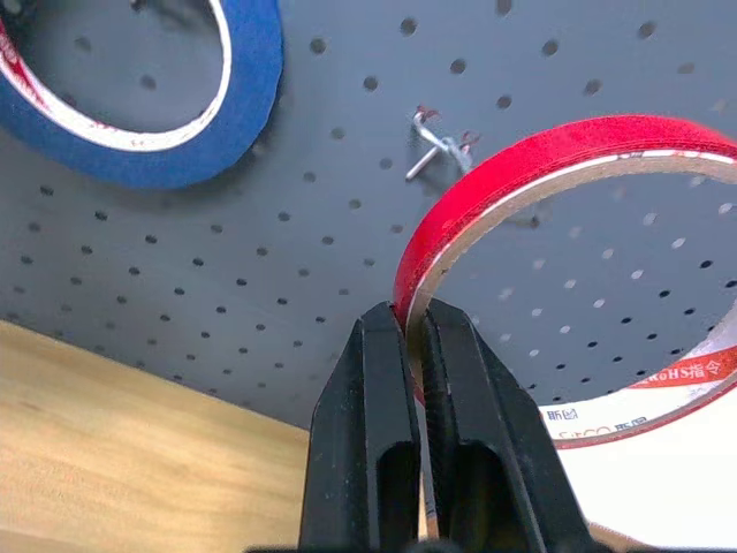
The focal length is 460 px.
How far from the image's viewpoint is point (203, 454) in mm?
280

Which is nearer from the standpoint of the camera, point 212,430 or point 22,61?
point 22,61

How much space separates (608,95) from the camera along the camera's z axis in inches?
7.04

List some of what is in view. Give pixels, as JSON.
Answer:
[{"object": "red tape ring", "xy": [541, 156]}]

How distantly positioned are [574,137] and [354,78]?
0.12 meters

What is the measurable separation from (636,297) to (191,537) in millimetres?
276

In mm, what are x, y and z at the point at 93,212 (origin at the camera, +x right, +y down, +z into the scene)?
(-126, -30, 211)

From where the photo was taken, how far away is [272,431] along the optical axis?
31.9 cm

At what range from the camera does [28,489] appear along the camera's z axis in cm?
21.9

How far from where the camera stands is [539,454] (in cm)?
6.2

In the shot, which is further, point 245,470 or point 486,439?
point 245,470

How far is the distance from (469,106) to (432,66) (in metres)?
0.02

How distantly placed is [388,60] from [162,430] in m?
0.24

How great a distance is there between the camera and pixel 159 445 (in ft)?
0.88

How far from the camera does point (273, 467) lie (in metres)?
0.30

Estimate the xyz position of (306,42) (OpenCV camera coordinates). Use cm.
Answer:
(-2.1, -8.7, 16.6)

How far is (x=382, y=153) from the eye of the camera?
0.20m
